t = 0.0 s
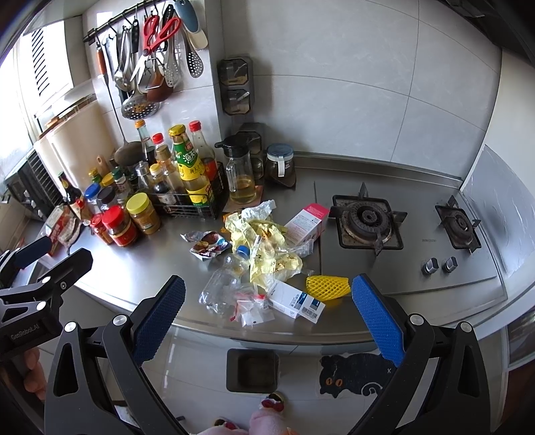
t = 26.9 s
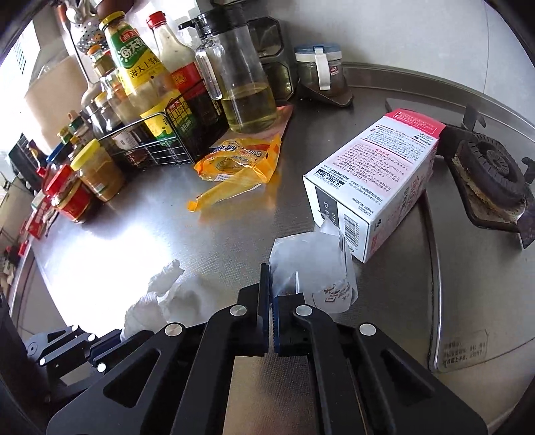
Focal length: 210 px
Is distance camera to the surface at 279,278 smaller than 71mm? no
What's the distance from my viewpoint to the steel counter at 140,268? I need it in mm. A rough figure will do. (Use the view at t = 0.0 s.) Depth: 467mm.
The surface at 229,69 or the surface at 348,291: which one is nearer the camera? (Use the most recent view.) That's the surface at 348,291.
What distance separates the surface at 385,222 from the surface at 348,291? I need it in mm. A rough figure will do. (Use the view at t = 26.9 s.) I get 51mm.
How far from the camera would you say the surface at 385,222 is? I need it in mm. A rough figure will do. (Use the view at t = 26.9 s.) The depth is 121mm.
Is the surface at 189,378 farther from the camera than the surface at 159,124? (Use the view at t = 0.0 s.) yes
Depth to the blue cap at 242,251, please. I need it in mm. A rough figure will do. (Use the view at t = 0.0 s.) It's 453mm away.
